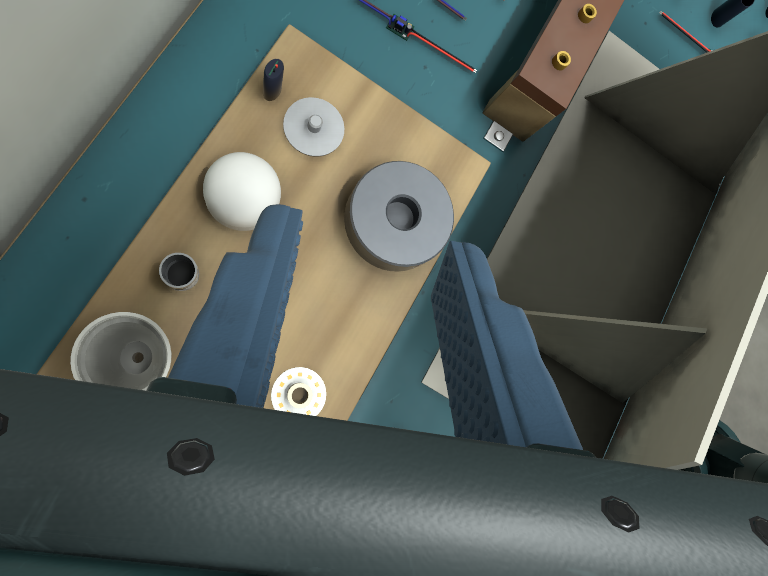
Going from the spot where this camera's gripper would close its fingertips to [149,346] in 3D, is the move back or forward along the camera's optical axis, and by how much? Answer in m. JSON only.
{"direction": "forward", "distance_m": 0.234}

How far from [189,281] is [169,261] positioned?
22 mm

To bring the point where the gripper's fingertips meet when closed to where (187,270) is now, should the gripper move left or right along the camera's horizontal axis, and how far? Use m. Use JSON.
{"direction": "left", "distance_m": 0.150}

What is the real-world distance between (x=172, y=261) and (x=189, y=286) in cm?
2.7

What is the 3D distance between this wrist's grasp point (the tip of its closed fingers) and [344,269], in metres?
0.305

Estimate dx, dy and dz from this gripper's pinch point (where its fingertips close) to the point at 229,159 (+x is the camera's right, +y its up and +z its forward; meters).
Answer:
(-0.113, 0.088, 0.254)

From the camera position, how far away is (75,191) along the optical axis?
1.388 feet

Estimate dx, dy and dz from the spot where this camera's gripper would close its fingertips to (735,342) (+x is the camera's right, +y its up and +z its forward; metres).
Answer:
(0.165, -0.034, 0.092)

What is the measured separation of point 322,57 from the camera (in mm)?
474

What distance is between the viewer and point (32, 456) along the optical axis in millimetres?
53

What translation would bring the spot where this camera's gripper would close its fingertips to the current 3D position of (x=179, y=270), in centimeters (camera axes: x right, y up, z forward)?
(-15.5, 0.4, 26.5)

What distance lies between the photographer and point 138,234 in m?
0.419

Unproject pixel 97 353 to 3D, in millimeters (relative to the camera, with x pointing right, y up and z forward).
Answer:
(-194, -44, 362)

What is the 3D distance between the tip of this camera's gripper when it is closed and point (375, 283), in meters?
0.309

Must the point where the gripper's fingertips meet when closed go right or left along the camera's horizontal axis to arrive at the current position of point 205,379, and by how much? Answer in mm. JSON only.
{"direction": "left", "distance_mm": 24}

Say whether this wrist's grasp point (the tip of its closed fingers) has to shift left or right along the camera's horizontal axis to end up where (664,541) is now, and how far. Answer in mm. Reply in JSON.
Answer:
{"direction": "right", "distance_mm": 37}

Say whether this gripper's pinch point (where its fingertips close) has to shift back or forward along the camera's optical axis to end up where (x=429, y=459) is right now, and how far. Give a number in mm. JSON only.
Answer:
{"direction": "back", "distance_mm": 88}

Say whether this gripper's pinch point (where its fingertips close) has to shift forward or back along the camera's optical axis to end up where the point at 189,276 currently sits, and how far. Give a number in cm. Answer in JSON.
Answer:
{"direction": "forward", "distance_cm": 26.6}

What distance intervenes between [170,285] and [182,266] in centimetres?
2.9

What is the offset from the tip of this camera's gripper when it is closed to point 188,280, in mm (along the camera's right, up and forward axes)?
(-149, -4, 266)
